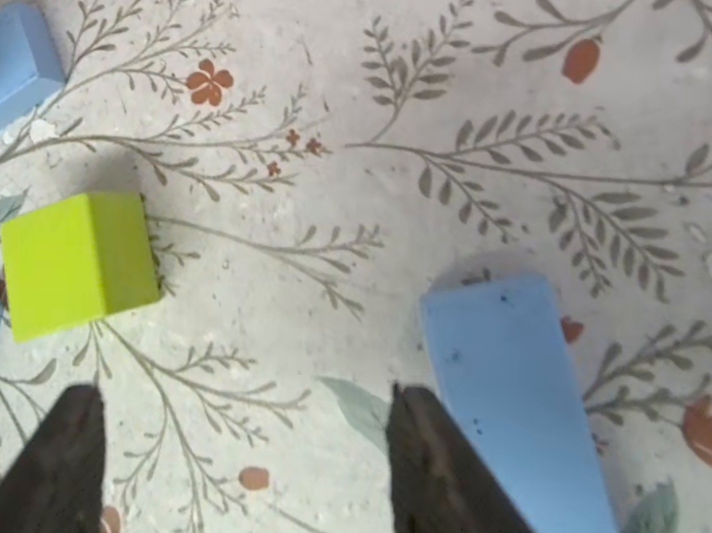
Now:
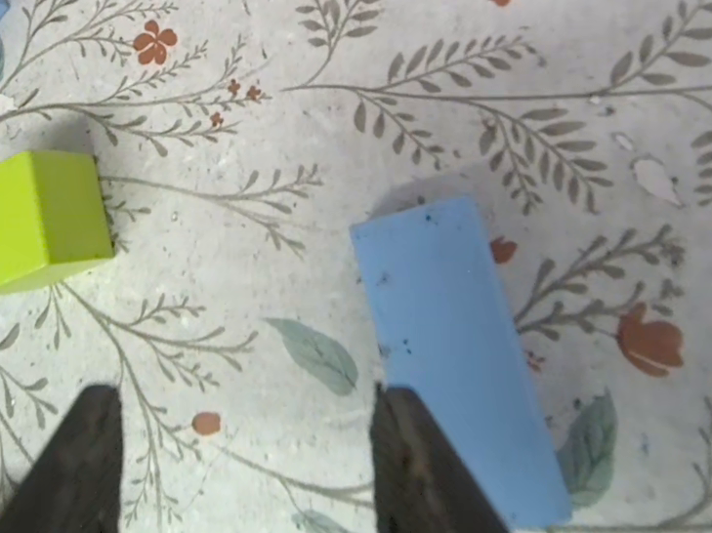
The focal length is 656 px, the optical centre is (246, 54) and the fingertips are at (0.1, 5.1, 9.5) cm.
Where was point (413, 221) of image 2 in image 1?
[487, 300]
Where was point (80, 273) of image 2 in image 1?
[123, 313]
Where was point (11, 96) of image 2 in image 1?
[52, 122]
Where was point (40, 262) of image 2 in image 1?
[98, 311]
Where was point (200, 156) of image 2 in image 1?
[255, 205]
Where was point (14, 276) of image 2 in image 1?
[67, 322]
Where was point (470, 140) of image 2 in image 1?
[539, 216]
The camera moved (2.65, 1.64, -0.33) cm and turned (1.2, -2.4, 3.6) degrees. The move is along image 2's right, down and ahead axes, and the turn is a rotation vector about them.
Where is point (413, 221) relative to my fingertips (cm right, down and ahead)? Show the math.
Same point in image 1: (487, 300)
Lens distortion: small
With the camera's turn undone = (487, 300) rotated by (-1.2, 2.4, -3.6) degrees = (537, 303)
Shift in x = 537 - 413 = 124 px
Pixels from centre = 537 - 246 = 291 px
Depth = (focal length * move right - pixels from centre * move ahead) / shift = (656 * 2.65 - 291 * (-0.33)) / 124 = (1738.4 - (-96.03)) / 124 = 1834.43 / 124 = 14.8 cm
Right of the camera ~ 3.8 cm
Down from the camera ~ 3.5 cm
From the fingertips = (right, down, depth) - fingertips = (3.8, 3.5, 14.8) - (0.1, 5.1, 9.5) = (3.7, -1.6, 5.3) cm
Would the fingertips close on that exact spot? no
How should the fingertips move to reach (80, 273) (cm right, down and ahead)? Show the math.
Same point in image 1: (123, 313)
Lens distortion: small
With the camera's turn undone = (123, 313) rotated by (-1.2, 2.4, -3.6) degrees = (167, 334)
Shift in x = 167 - 80 = 87 px
Pixels from centre = 167 - 246 = -79 px
Depth = (focal length * move right - pixels from centre * move ahead) / shift = (656 * 2.65 - (-79) * (-0.33)) / 87 = (1738.4 - 26.07) / 87 = 1712.33 / 87 = 19.7 cm
Right of the camera ~ -5.0 cm
Down from the camera ~ 6.2 cm
From the fingertips = (right, down, depth) - fingertips = (-5.0, 6.2, 19.7) - (0.1, 5.1, 9.5) = (-5.1, 1.1, 10.2) cm
Would the fingertips close on that exact spot? no
